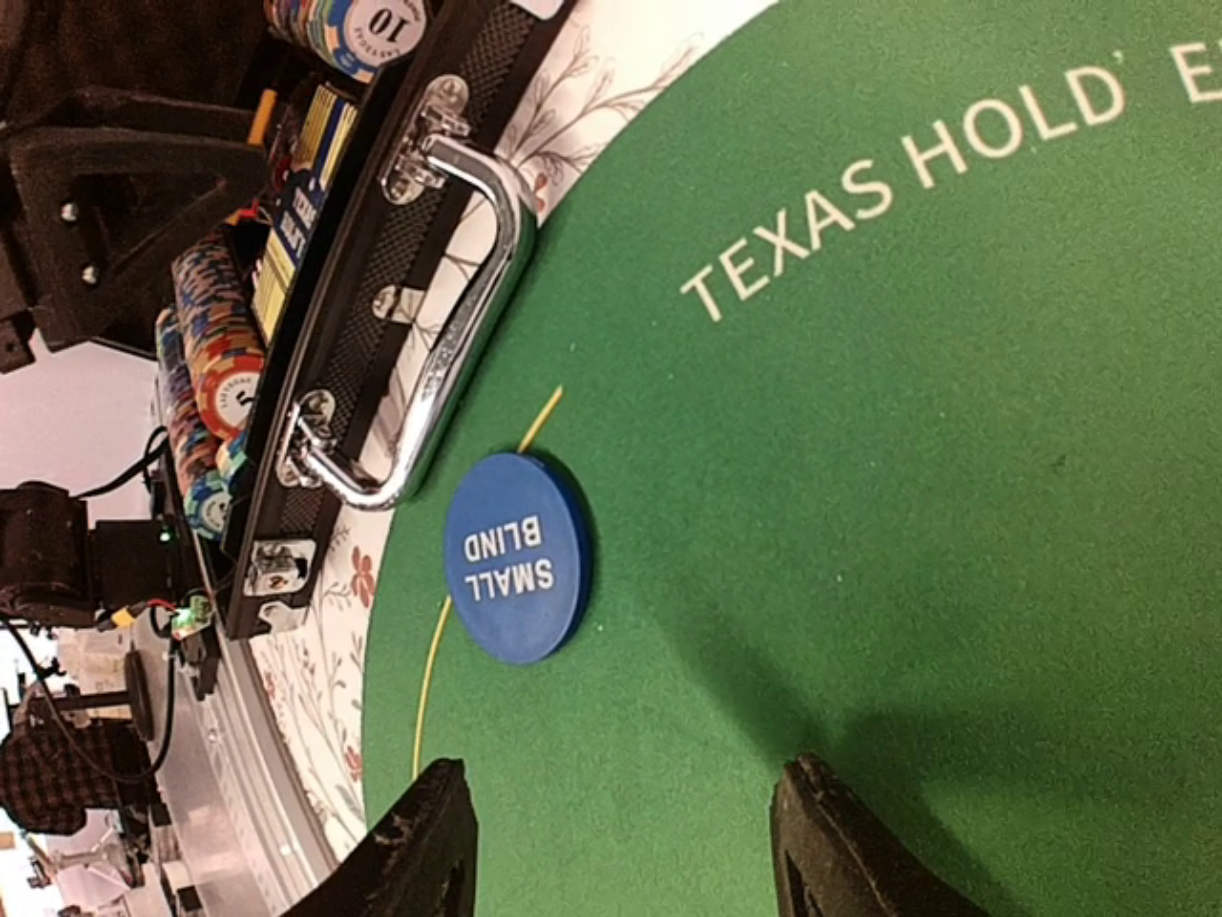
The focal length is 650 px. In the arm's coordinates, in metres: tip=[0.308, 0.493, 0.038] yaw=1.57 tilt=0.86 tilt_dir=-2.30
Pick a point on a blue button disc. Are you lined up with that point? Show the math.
Blue button disc: at (520, 562)
Where the gripper would land if lowered vertically: (710, 744)
Gap right in the picture ≈ -0.046 m
Gap up in the picture ≈ 0.033 m
Picture right, in the arm's axes = (cos(yaw), sin(yaw)) = (cos(1.57), sin(1.57)) = (0.001, 1.000)
Picture up, in the arm's axes = (-sin(yaw), cos(yaw)) = (-1.000, 0.001)
Move = gap right × picture right + gap up × picture up = -0.046 × (0.001, 1.000) + 0.033 × (-1.000, 0.001) = (-0.033, -0.046) m
Target = tip + move = (0.308, 0.493) + (-0.033, -0.046) = (0.275, 0.447) m
Length of the move = √((-0.033)² + (-0.046)²) = 0.057 m
Lined up (within 0.02 m)? 0.057 ≥ 0.02, so no
